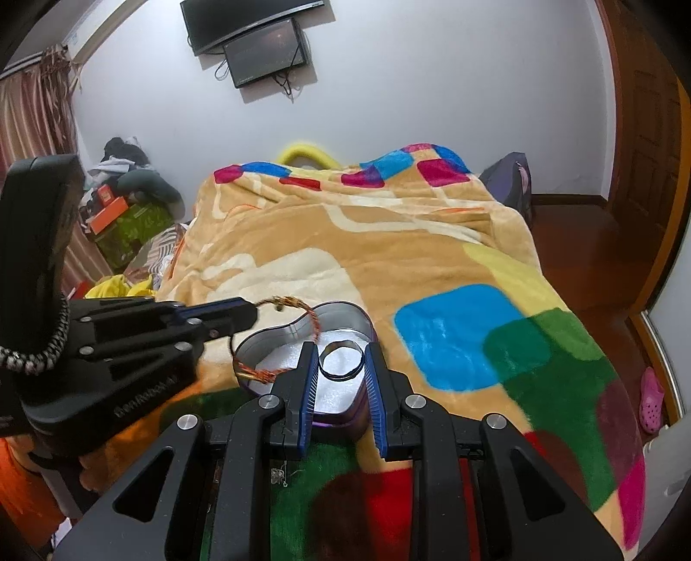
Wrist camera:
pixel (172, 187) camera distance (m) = 1.47
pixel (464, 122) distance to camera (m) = 1.08
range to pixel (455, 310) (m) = 0.21
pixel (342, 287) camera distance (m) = 0.26
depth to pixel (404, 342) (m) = 0.19
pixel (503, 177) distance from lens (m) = 1.04
